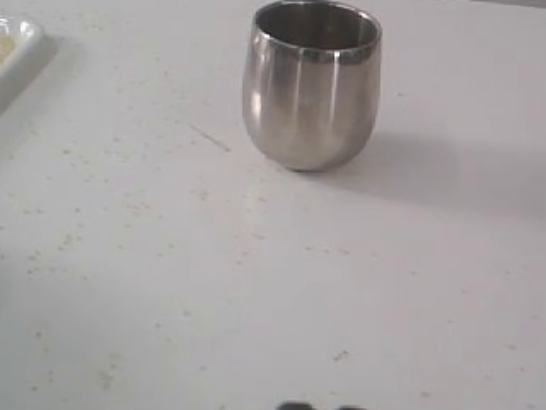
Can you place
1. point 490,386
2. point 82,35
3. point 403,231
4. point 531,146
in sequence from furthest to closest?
point 82,35 → point 531,146 → point 403,231 → point 490,386

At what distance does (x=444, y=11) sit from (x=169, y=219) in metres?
0.351

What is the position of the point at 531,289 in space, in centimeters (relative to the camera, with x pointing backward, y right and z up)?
(-39.1, 12.2, -4.0)

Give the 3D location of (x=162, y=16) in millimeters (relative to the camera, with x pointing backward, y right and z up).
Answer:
(-635, -80, 138)

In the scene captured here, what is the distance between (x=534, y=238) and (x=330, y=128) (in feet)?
0.394

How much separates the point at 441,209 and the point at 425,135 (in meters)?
0.079

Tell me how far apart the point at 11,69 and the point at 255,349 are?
0.281 metres

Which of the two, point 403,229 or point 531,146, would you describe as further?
point 531,146

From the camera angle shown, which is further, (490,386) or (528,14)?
(528,14)

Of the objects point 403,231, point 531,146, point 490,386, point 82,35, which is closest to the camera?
point 490,386

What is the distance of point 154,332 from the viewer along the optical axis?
14.14 inches

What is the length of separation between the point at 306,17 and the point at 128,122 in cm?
12.1

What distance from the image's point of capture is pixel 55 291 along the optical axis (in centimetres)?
37.9

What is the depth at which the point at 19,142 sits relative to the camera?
1.577 feet

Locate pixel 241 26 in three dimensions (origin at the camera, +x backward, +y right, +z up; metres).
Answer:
(-0.627, -0.023, 0.130)

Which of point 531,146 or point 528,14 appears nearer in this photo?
point 531,146

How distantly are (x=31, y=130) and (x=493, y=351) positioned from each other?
0.288m

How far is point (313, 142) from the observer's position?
44.8 cm

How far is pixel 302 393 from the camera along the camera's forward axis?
1.089 feet

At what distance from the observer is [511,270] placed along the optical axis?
40.1 centimetres

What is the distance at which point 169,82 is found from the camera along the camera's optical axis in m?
0.549

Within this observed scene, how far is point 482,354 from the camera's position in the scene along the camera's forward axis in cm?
35.3

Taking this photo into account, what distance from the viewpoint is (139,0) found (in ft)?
2.153
